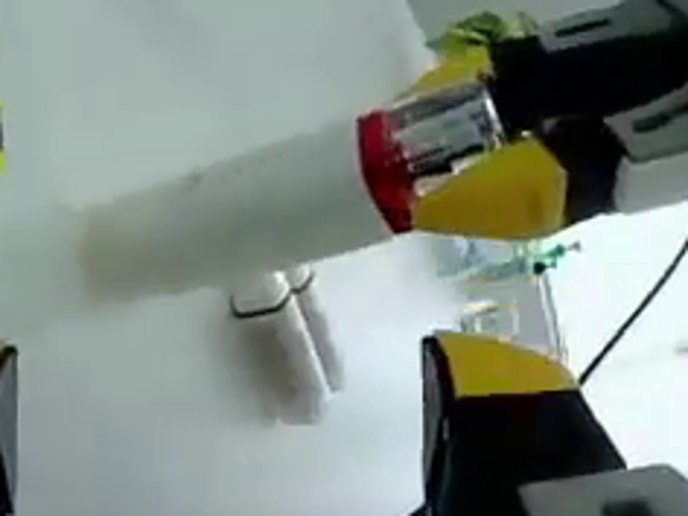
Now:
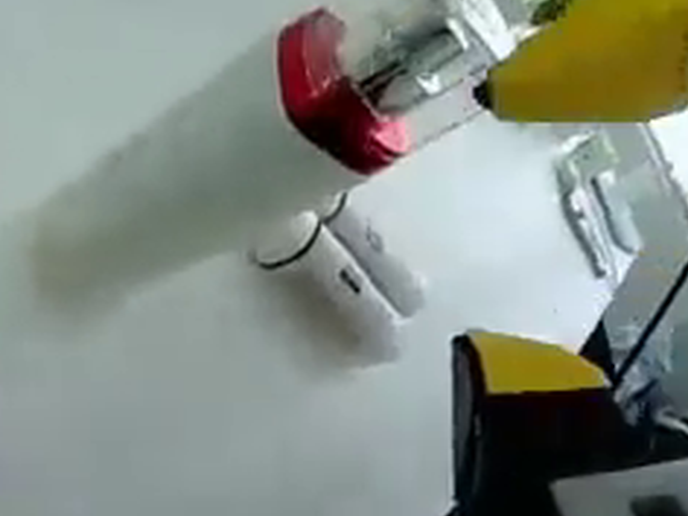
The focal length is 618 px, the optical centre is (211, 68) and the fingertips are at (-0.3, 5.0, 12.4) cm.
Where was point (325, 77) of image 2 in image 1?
[402, 163]
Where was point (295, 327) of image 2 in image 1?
[248, 375]
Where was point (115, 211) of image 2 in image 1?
[178, 222]
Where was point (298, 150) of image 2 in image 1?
[365, 209]
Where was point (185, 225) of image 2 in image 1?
[221, 251]
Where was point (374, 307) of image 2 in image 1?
[314, 373]
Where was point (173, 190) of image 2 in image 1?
[249, 213]
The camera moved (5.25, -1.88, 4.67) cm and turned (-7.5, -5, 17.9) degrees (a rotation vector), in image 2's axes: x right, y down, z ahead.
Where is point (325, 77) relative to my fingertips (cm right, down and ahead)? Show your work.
Match in image 1: (402, 163)
Lens distortion: small
With the camera's turn undone = (402, 163) rotated by (7.5, 5, -17.9) degrees = (469, 11)
Parallax in x = 469 - 325 = 144 px
Pixels from centre = 469 - 211 = 258 px
Depth = (focal length × move right - pixels from centre × move ahead) / parallax = (618 × 5.25 - 258 × 4.67) / 144 = (3244.5 - 1204.86) / 144 = 2039.64 / 144 = 14.2 cm
Right of the camera = (x - centre x) × depth / focal length = (325 - 211) × 14.2 / 618 = 2.6 cm
Down from the camera = (y - centre y) × depth / focal length = (77 - 68) × 14.2 / 618 = 0.2 cm
Offset = (right, down, depth) - fingertips = (2.6, 0.2, 14.2) - (-0.3, 5.0, 12.4) = (2.9, -4.8, 1.8) cm
Between the fingers? no
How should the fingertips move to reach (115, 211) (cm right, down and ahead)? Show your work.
Match in image 1: (178, 222)
Lens distortion: small
With the camera's turn undone = (178, 222) rotated by (7.5, 5, -17.9) degrees = (267, 134)
Parallax in x = 267 - 115 = 152 px
Pixels from centre = 267 - 211 = 56 px
Depth = (focal length × move right - pixels from centre × move ahead) / parallax = (618 × 5.25 - 56 × 4.67) / 152 = (3244.5 - 261.52) / 152 = 2982.98 / 152 = 19.6 cm
Right of the camera = (x - centre x) × depth / focal length = (115 - 211) × 19.6 / 618 = -3.0 cm
Down from the camera = (y - centre y) × depth / focal length = (211 - 68) × 19.6 / 618 = 4.5 cm
Offset = (right, down, depth) - fingertips = (-3.0, 4.5, 19.6) - (-0.3, 5.0, 12.4) = (-2.7, -0.5, 7.2) cm
Between the fingers? no
